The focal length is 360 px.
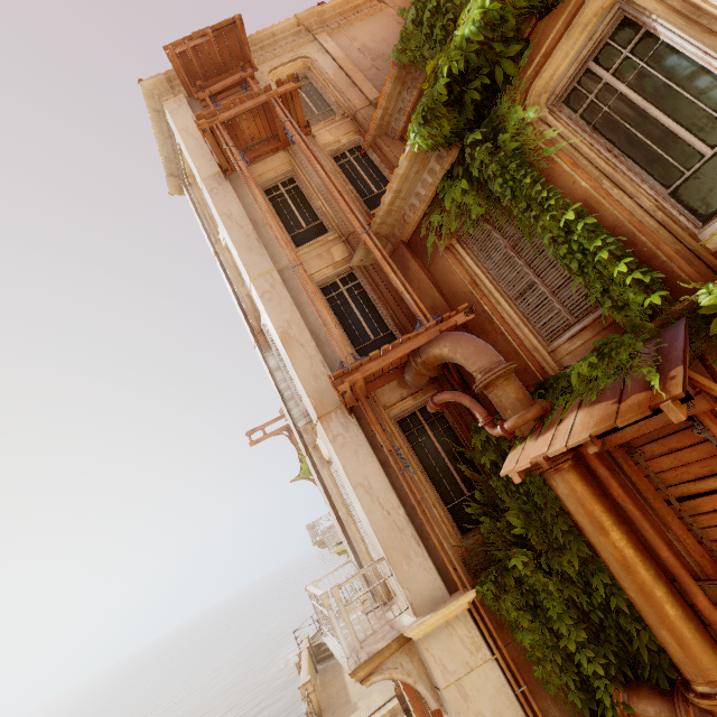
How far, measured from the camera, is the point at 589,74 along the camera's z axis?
4.69 m

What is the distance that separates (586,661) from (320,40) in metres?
16.8

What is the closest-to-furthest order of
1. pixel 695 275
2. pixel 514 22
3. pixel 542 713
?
pixel 695 275 → pixel 514 22 → pixel 542 713

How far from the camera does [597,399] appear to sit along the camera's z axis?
419cm

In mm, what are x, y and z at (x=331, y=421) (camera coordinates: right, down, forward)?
(-559, 1288, 7297)

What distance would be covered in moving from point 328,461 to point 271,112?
356 inches

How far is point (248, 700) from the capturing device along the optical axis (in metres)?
50.2

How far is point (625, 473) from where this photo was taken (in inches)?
201

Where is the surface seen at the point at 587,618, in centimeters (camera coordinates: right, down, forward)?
(343, 391, 538)

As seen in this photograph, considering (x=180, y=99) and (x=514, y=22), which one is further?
(x=180, y=99)

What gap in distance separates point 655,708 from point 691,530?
2.26 meters

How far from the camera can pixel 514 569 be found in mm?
5793

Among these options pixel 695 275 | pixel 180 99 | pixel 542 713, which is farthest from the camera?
pixel 180 99

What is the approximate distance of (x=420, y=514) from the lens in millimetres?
6340

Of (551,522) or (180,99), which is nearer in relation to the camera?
(551,522)

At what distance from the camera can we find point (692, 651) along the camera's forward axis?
4.04m

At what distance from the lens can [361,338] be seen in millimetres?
8500

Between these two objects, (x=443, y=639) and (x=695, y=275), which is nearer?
(x=695, y=275)

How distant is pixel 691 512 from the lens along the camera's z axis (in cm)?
462

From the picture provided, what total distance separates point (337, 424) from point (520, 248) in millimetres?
4595

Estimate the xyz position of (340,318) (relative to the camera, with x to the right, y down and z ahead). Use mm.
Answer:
(-451, -970, 8742)

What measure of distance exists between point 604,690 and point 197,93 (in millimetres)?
16495

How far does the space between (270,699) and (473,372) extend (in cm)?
6042
